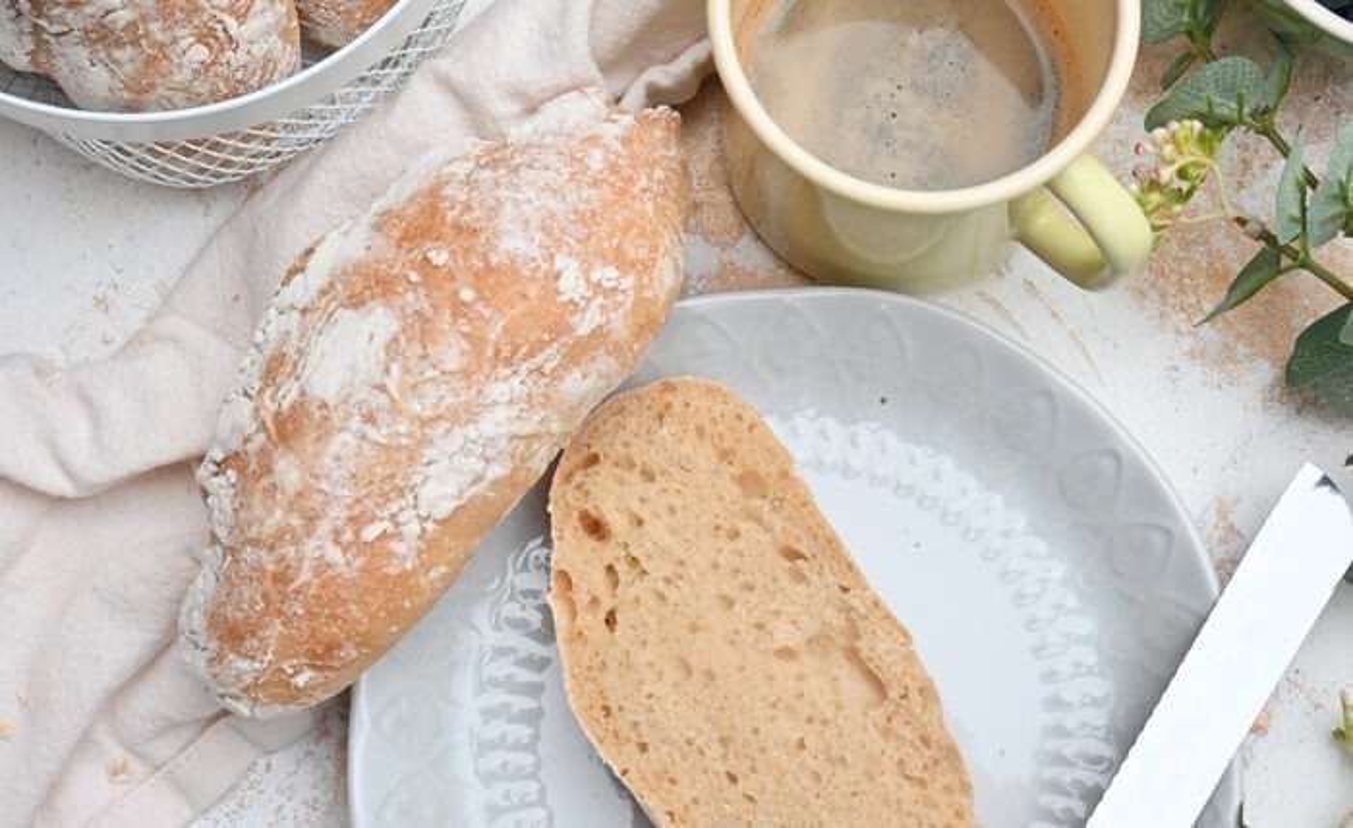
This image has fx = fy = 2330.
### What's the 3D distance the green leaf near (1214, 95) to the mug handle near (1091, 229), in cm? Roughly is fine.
It comes to 7 cm.

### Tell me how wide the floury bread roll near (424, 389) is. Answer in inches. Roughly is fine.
Just about 3 in.

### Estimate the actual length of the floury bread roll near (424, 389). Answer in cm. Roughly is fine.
16 cm or so.

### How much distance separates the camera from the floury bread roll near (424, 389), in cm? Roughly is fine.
About 51 cm from the camera.

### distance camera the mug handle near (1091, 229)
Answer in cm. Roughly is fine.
It's roughly 51 cm from the lens.

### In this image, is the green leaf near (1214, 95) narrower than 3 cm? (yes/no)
yes

